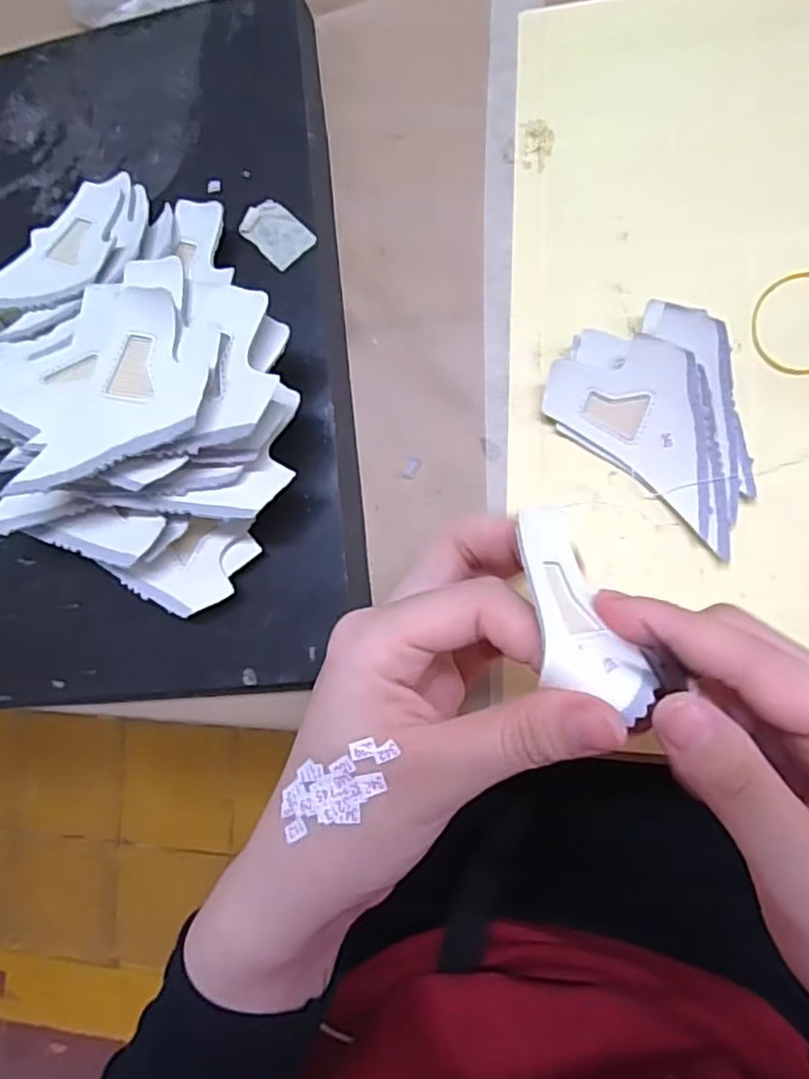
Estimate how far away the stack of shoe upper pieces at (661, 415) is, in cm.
26.6
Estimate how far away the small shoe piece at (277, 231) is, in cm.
29.0
